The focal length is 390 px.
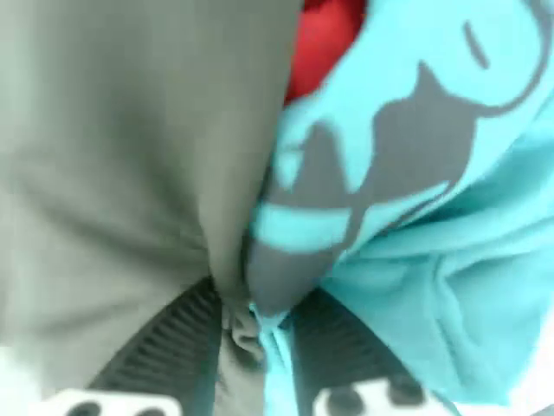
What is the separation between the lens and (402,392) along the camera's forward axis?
76 mm

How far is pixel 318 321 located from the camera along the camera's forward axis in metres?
0.106

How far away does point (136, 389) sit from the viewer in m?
0.082

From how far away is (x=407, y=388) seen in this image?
7.7cm

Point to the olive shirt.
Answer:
(131,173)

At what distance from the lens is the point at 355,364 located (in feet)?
0.289

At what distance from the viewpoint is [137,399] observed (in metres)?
0.076

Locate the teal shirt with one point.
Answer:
(451, 260)

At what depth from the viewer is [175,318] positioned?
103 millimetres
